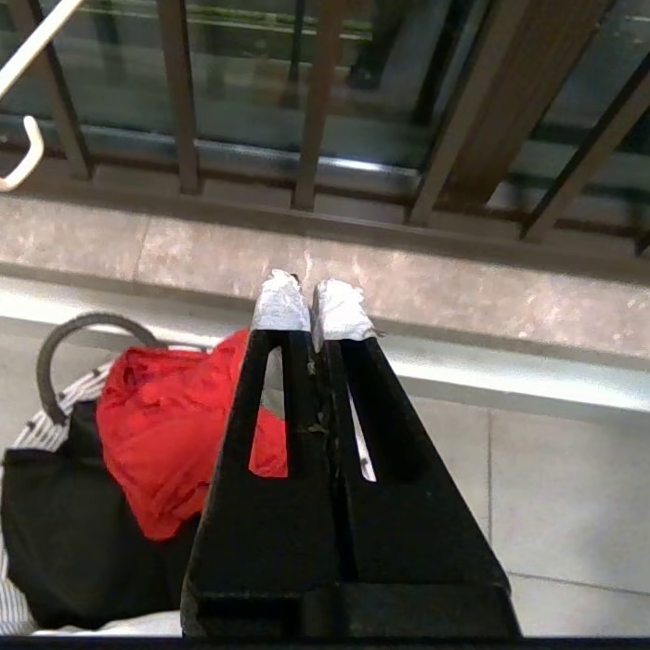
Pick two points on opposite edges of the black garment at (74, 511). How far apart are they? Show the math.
Real size ≈ 17.8 cm
Endpoints: (33, 449), (144, 613)
Size in pixels = sqrt((144 - 33)^2 + (613 - 449)^2) = 198 px
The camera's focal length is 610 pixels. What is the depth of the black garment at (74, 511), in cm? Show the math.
Distance from the camera = focal length * real size / size in pixels = 610 * 17.8 / 198 = 54.8 cm
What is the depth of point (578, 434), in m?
0.91
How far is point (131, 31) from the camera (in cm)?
54.1
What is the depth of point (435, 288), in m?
0.70
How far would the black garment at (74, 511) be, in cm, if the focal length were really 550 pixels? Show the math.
Distance from the camera = focal length * real size / size in pixels = 550 * 17.8 / 198 = 49.4 cm
